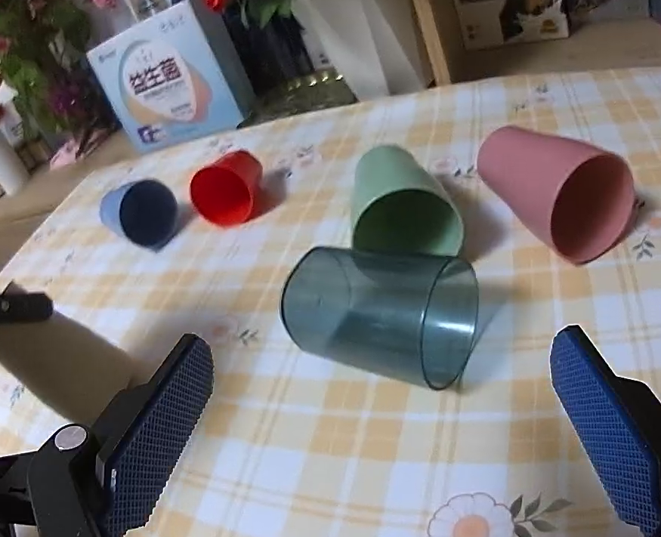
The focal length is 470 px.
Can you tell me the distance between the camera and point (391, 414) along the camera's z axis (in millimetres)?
247

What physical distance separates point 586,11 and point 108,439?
2.756 feet

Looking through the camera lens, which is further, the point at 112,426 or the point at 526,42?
the point at 526,42

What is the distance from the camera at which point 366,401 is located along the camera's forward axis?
0.849 ft

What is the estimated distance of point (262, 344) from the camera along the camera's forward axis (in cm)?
32.3

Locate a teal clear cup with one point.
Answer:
(386, 313)

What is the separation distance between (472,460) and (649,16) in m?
0.786

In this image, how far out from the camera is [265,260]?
0.397 meters

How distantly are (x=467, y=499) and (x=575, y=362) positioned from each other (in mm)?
130

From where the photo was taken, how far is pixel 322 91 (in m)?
0.741

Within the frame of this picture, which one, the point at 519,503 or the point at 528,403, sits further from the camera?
the point at 528,403

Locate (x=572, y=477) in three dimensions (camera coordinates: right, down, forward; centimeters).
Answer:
(10.8, 10.1, 18.1)

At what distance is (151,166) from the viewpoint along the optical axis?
0.695m

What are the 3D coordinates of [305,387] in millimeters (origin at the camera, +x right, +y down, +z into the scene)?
(-16, 73, 282)

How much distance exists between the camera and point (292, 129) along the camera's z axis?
0.595 m

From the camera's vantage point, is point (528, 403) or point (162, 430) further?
point (528, 403)

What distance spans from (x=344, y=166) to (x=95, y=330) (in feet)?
0.985

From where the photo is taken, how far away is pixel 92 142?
109.8 centimetres
